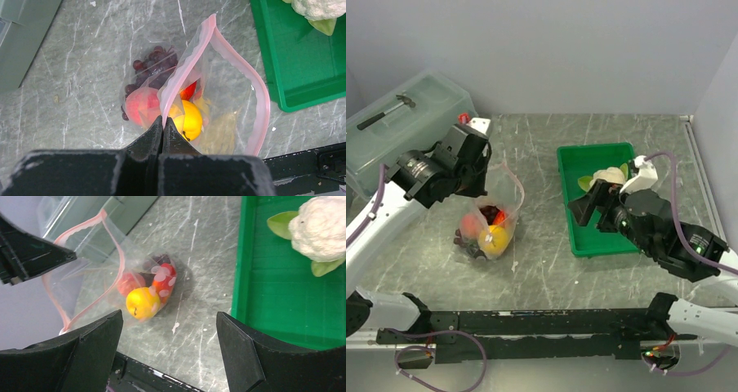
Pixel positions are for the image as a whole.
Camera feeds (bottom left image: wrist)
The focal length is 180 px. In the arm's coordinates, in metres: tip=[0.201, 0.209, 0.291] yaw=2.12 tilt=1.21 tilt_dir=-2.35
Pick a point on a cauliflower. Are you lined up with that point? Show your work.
Cauliflower: at (322, 228)
Where the gripper would land, going straight down: (245, 331)
Offset right in the image ≈ 0.147 m
Offset up in the image ≈ 0.149 m
Image right, in the arm's axes = (cos(yaw), sin(yaw)) = (cos(2.12), sin(2.12)) = (-0.522, 0.853)
Image up, in the arm's axes = (-sin(yaw), cos(yaw)) = (-0.853, -0.522)
Move = offset right * image right + offset up * image up = 0.147 * (-0.522, 0.853) + 0.149 * (-0.853, -0.522) = (-0.204, 0.048) m
New position = tip + move = (0.201, 0.209) + (-0.204, 0.048) = (-0.003, 0.257) m
Length of the move = sqrt((-0.204)^2 + 0.048^2) = 0.210 m
Lined up (within 0.02 m)? 0.210 >= 0.02, so no
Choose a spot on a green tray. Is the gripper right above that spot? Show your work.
Green tray: at (285, 298)
Where the gripper would land, going straight down: (245, 331)
Offset right in the image ≈ 0.084 m
Offset up in the image ≈ 0.062 m
Image right, in the arm's axes = (cos(yaw), sin(yaw)) = (cos(2.12), sin(2.12)) = (-0.522, 0.853)
Image up, in the arm's axes = (-sin(yaw), cos(yaw)) = (-0.853, -0.522)
Move = offset right * image right + offset up * image up = 0.084 * (-0.522, 0.853) + 0.062 * (-0.853, -0.522) = (-0.097, 0.039) m
New position = tip + move = (0.201, 0.209) + (-0.097, 0.039) = (0.104, 0.248) m
Length of the move = sqrt((-0.097)^2 + 0.039^2) = 0.105 m
Lined up (within 0.02 m)? 0.105 >= 0.02, so no
